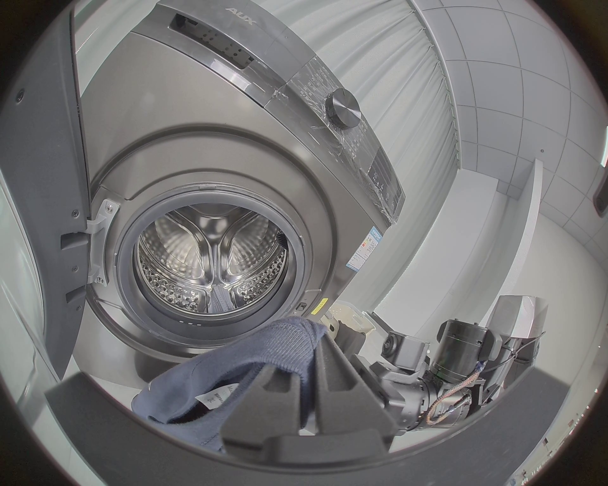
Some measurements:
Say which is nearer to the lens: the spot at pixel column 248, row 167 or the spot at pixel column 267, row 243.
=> The spot at pixel column 248, row 167.
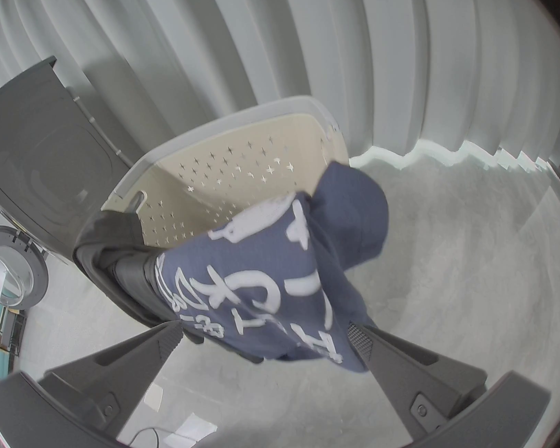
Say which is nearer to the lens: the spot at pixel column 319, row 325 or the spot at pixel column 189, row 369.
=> The spot at pixel column 319, row 325.
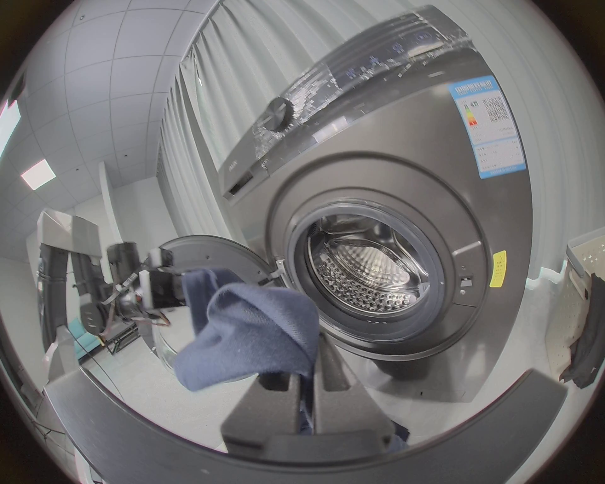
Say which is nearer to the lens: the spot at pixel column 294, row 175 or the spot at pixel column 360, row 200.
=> The spot at pixel column 360, row 200.
